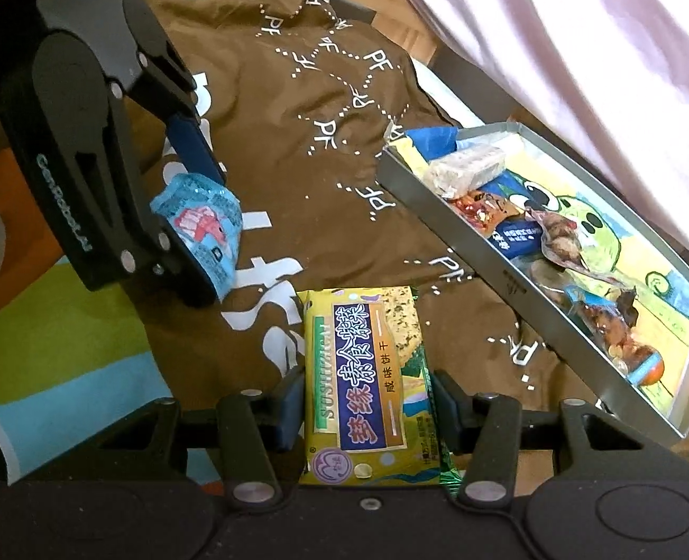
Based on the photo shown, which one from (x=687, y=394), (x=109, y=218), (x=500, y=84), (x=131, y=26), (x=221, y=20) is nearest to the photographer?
(x=109, y=218)

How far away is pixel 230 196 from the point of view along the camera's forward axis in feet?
0.761

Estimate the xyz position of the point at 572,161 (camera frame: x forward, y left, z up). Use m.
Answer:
(0.422, -0.284, 0.151)

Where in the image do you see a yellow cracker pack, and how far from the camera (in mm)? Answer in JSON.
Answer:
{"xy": [366, 378], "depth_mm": 137}

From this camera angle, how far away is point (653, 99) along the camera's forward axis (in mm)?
344

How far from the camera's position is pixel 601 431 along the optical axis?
2.82 inches

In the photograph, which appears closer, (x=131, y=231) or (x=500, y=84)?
(x=131, y=231)

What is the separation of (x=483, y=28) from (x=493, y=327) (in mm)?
393

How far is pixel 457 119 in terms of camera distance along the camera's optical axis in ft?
1.553

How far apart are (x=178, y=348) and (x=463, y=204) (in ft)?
0.905

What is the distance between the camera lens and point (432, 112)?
1.534 ft

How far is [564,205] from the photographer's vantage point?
0.406 meters

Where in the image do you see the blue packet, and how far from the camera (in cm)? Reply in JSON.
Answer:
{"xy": [202, 225], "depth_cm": 19.8}

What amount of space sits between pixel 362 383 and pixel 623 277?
35.3 cm

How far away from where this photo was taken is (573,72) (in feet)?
1.191

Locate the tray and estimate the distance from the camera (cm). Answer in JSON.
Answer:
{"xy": [504, 278], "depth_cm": 28.3}

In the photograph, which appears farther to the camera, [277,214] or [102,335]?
[277,214]

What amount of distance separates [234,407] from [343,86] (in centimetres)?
40.2

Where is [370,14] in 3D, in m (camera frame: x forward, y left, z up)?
(0.523, -0.034, 0.419)

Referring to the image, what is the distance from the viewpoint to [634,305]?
311 mm
